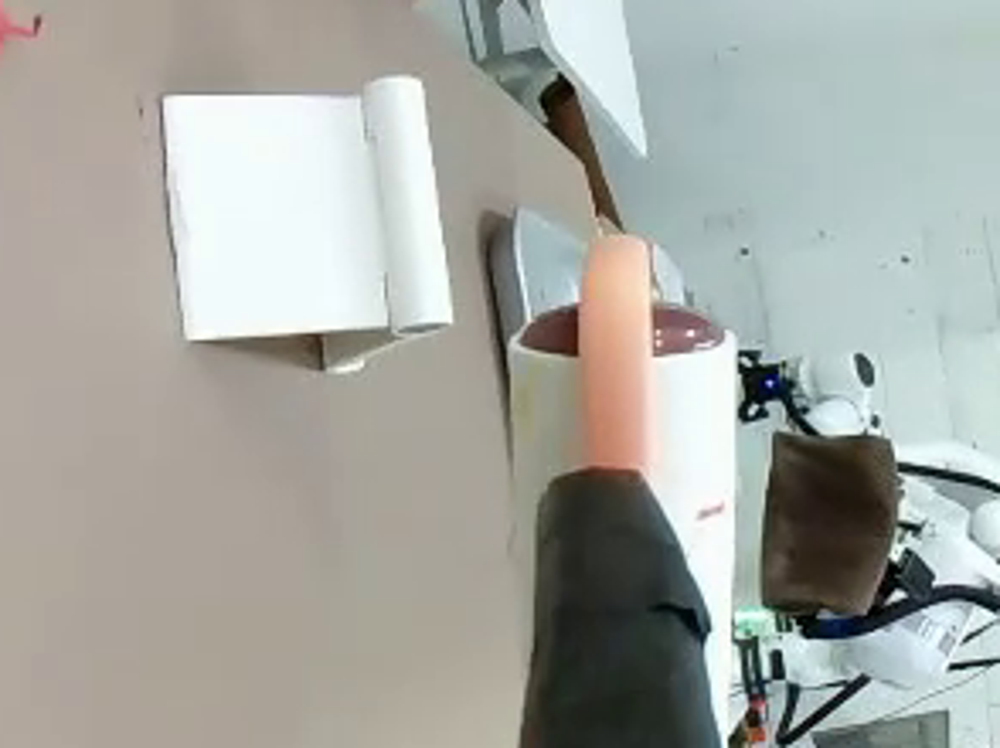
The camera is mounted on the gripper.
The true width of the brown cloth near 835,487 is 11.2 cm.
